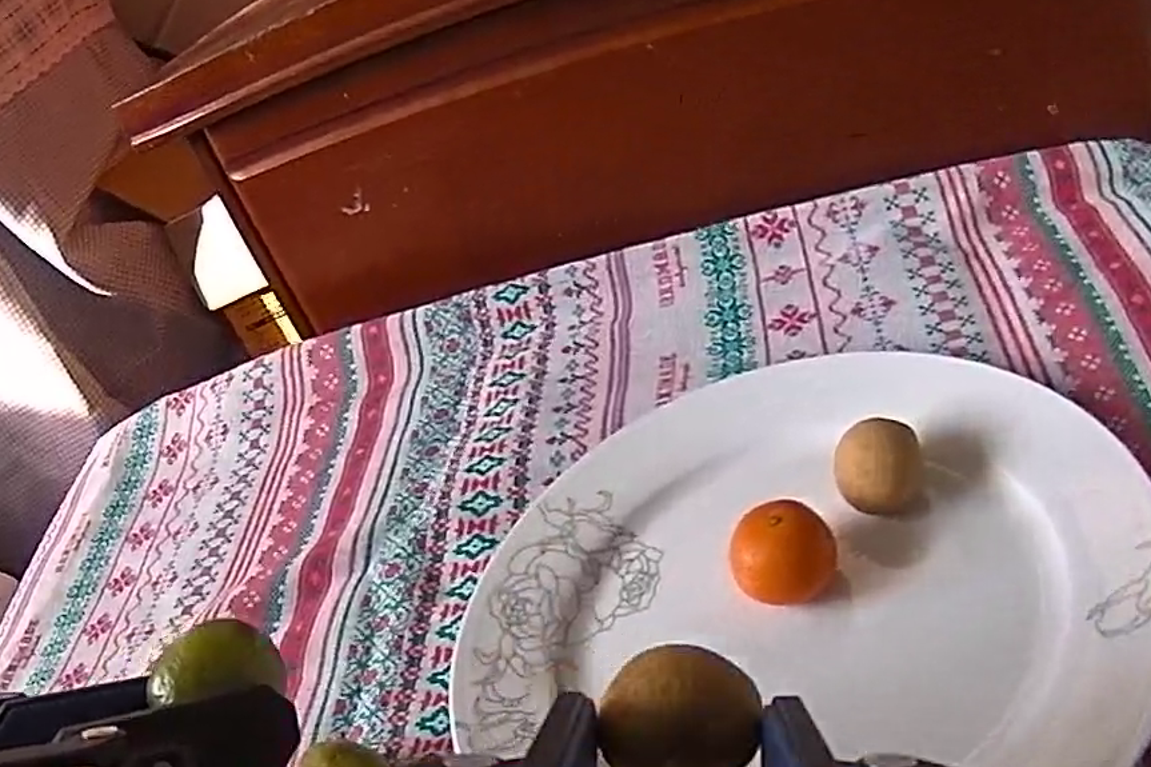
Does the small orange fit in 0.072 m of space side to side? Answer yes or no. Yes
I'm wondering whether the tan fruit at <876, 466> is less wide than 0.06 m. Answer yes or no. Yes
Which sits closer to the camera, the brown round fruit at <680, 719> or the white plate, in this frame? The brown round fruit
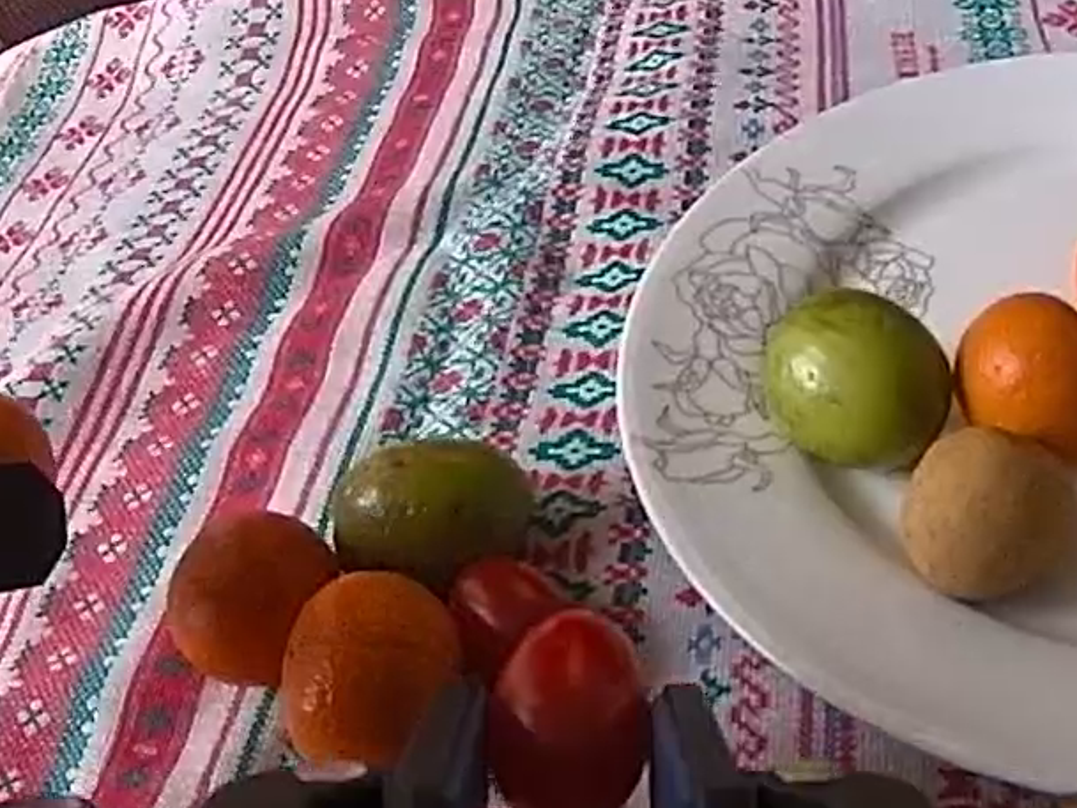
Does the green fruit fit in 0.015 m of space side to side? Answer yes or no. No
Which sits closer to the camera, the red tomato or the green fruit, in this frame? The red tomato
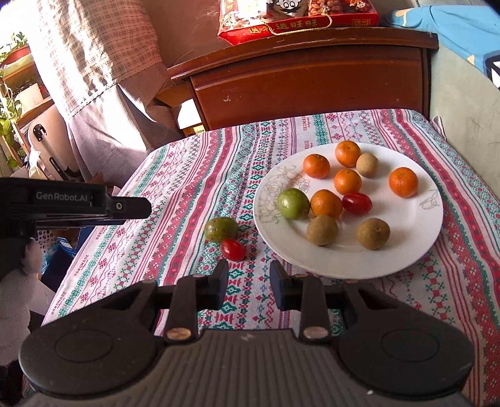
Does the loose red cherry tomato fit in 0.0099 m of space side to side? Answer yes or no. No
Which sits closer to the camera, the plate or the mottled green fruit, in this frame? The plate
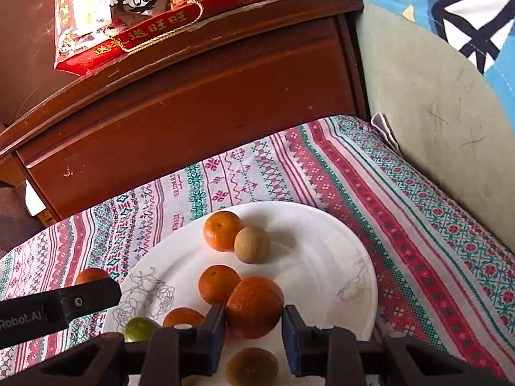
Does the tan round fruit at <251, 244> fit in 0.05 m of space side to side? Answer yes or no. Yes
Which sits closer to the camera, the brownish-green fruit at <251, 371> or the small orange, in this frame? The brownish-green fruit
